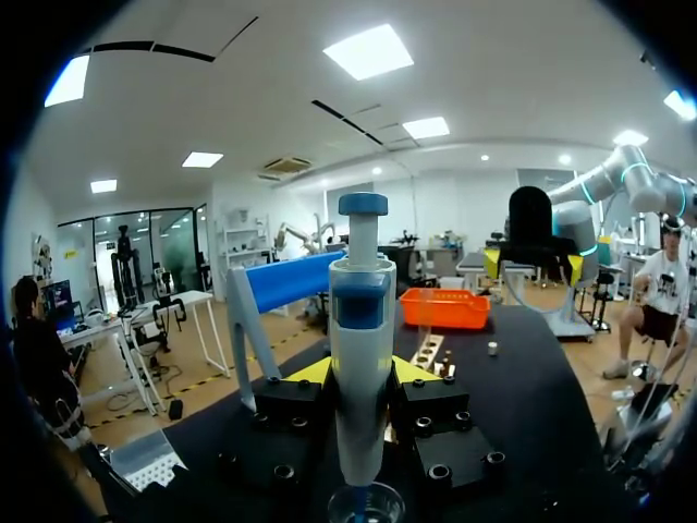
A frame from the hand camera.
The real-world distance between pixel <281, 281> and pixel <196, 122> is approximately 2.87 m.
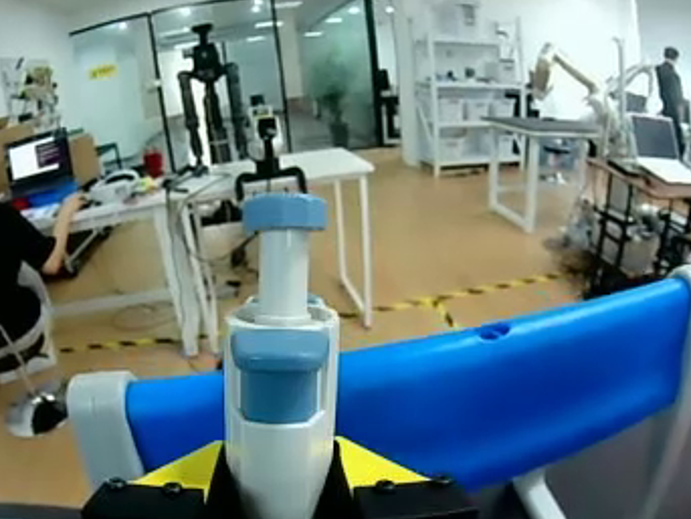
The real-world distance between pixel <79, 410> and pixel <45, 33> is approximately 5.30 m.
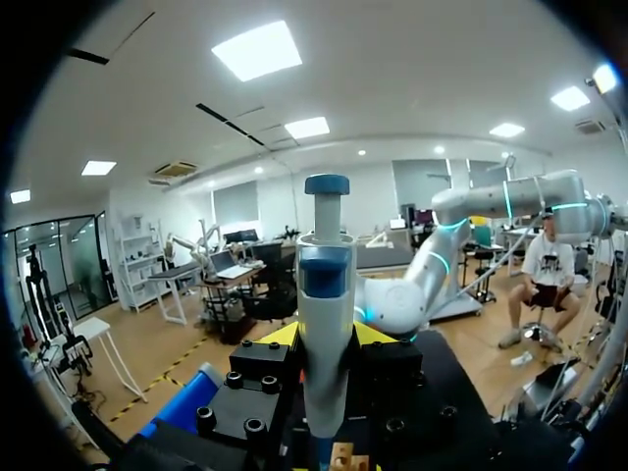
The real-world distance between pixel <413, 287> and pixel <404, 208> is approximately 5.15 m.
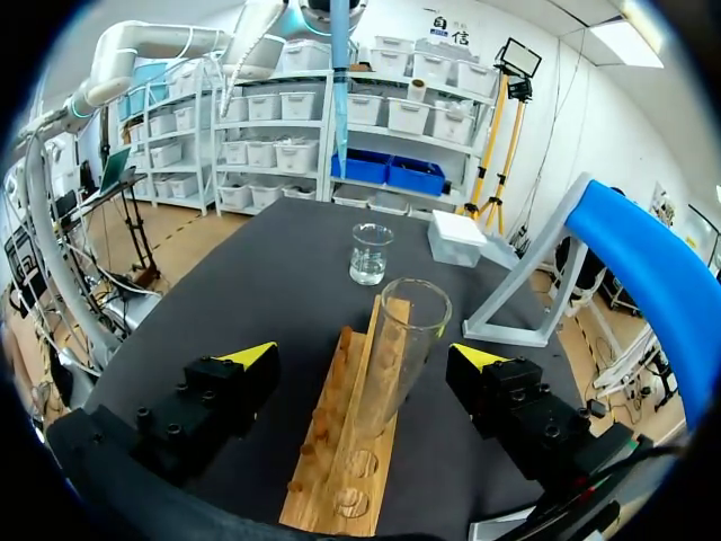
The real-world distance between pixel <477, 123> and pixel <367, 203> is approximately 1.22 m.
